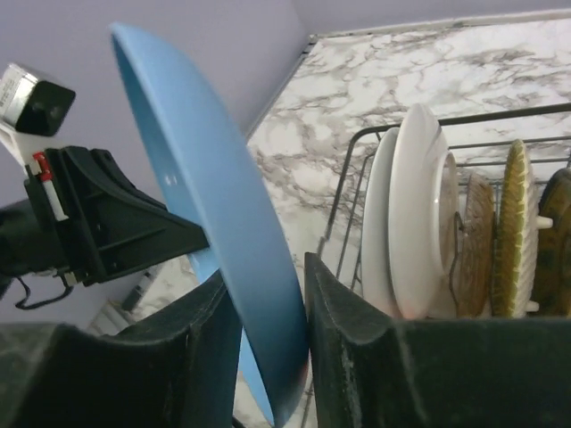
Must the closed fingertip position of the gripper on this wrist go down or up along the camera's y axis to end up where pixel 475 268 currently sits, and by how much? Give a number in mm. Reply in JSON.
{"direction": "down", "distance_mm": 22}

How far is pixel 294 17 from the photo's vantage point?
0.810 metres

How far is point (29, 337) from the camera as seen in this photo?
0.033m

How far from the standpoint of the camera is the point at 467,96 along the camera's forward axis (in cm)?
51.7

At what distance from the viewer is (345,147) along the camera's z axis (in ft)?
1.897

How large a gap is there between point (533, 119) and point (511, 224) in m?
0.300

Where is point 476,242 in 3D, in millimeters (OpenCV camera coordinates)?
(149, 21, 274)

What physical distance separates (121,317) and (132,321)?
3.0 centimetres

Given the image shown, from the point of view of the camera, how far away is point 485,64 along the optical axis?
0.532 meters

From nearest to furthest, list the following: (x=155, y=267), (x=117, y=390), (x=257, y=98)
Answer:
(x=117, y=390) → (x=155, y=267) → (x=257, y=98)

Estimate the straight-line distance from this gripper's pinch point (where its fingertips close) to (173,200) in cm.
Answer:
14.3

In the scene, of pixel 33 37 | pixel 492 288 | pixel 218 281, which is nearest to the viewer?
pixel 218 281

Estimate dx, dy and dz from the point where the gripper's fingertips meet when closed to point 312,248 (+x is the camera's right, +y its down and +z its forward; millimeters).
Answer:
(42, 27, 356)

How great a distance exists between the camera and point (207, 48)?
673 mm

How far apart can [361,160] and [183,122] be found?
0.477 metres

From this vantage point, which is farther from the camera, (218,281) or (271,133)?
(271,133)

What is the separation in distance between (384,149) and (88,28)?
1.676ft

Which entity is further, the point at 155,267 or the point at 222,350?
the point at 155,267

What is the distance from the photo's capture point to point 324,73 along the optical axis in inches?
28.15

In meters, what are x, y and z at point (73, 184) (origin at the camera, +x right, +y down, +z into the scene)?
(-0.150, -0.022, 0.243)

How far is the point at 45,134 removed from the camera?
0.866 ft

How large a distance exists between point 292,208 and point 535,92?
1.231 ft

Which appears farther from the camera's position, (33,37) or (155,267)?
(155,267)

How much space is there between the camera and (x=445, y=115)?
1.699 ft

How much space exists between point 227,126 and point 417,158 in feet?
0.614

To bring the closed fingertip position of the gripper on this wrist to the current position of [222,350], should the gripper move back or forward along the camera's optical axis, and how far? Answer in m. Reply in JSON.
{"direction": "back", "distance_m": 0.059}

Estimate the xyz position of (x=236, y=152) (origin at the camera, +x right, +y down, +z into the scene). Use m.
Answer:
(-0.016, -0.020, 0.109)
